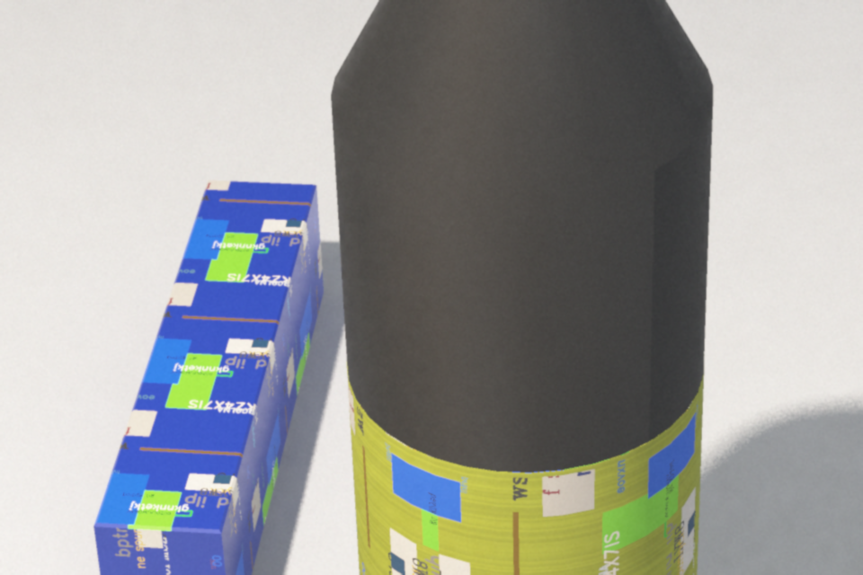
Need depth of the box near (x=217, y=388) from the camera. Reply in plain English.
Answer: Approximately 85.5 cm.
Estimate the camera's range to the spot at pixel (x=222, y=471). Reply in plain English.
Answer: Roughly 82.3 cm from the viewpoint.
Tell me the distance from the viewpoint to the spot at pixel (x=700, y=32). Reply in plain English.
Answer: That's 110.9 cm.
distance from the spot at pixel (x=835, y=199) to the spot at pixel (x=209, y=473)? Reply in plain English.
Answer: It's about 29.7 cm.
